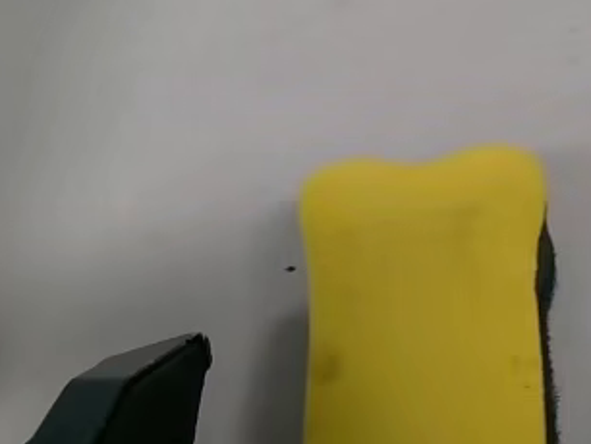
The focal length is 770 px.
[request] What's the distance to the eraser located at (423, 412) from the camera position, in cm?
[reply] Approximately 8.9 cm.
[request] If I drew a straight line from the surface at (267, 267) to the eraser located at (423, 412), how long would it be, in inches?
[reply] Approximately 1.7 in.
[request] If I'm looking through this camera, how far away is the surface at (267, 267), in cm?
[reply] Looks like 12.6 cm.
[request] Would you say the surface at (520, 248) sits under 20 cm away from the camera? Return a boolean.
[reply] True
